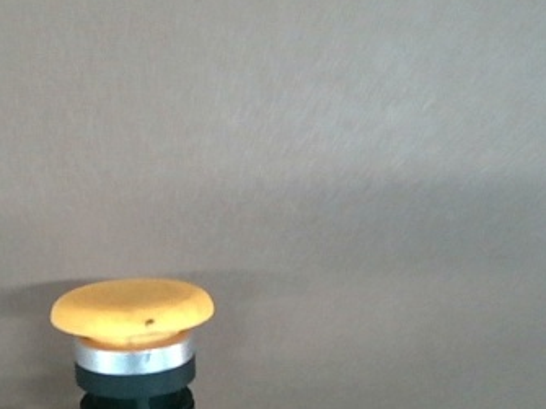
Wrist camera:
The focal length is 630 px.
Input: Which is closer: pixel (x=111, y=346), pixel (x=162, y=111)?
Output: pixel (x=111, y=346)
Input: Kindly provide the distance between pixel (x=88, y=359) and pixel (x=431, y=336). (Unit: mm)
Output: 124 millimeters
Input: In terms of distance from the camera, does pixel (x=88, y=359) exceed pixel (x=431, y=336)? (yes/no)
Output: no
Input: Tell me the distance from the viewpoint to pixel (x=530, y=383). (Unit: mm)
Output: 230 millimeters
